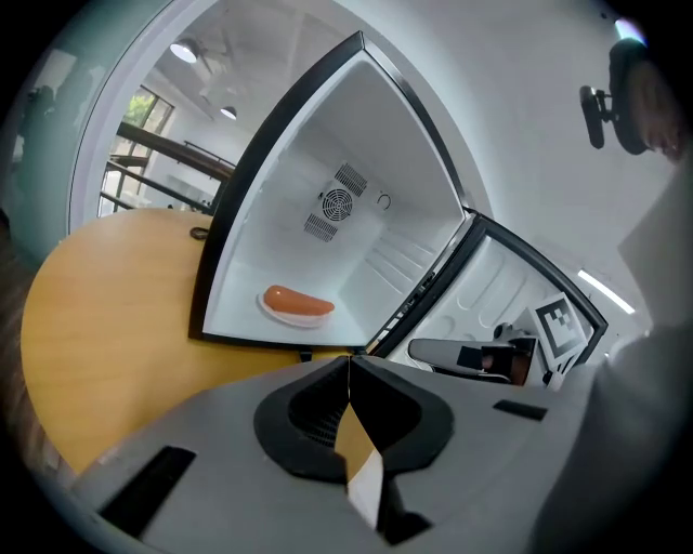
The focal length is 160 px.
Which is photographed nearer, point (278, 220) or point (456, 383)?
point (456, 383)

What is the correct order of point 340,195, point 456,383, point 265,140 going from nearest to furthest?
1. point 456,383
2. point 265,140
3. point 340,195

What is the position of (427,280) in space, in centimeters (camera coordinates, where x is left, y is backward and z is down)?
(-19.2, -36.9, 0.9)

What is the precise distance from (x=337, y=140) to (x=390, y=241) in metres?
0.30

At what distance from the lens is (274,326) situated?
287mm

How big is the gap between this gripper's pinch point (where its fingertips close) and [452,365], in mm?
112

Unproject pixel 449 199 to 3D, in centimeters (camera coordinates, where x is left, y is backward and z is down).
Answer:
(-22.0, -29.8, -16.7)

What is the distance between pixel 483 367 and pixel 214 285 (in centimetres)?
30.8

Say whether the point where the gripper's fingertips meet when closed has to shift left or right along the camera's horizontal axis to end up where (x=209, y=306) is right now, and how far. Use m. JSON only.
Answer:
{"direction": "left", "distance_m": 0.190}

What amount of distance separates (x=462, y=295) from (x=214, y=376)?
481 mm

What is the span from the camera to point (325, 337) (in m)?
0.35

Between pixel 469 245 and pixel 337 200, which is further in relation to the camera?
pixel 337 200

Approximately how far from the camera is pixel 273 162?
0.442 ft

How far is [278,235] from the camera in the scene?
0.37 meters

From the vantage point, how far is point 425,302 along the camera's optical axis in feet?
1.13

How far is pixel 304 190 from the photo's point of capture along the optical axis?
34.2 cm

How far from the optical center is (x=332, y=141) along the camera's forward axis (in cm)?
30.2

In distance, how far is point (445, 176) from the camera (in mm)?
243

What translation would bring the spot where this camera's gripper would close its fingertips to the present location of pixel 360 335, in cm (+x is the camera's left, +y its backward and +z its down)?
(-2.7, -31.8, 10.7)

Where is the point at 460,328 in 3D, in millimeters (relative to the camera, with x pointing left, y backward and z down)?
(-247, -306, 112)

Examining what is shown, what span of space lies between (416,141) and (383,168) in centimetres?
15.8

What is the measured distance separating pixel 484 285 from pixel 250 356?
0.48m

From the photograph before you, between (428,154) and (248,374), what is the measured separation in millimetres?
471

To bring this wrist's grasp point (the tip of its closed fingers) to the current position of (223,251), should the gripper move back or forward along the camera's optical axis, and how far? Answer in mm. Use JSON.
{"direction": "forward", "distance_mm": 45}

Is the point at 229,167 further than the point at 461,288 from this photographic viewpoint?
Yes

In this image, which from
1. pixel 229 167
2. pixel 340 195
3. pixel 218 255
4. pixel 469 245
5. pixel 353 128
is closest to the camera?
pixel 218 255

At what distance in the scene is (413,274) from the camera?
0.39 meters
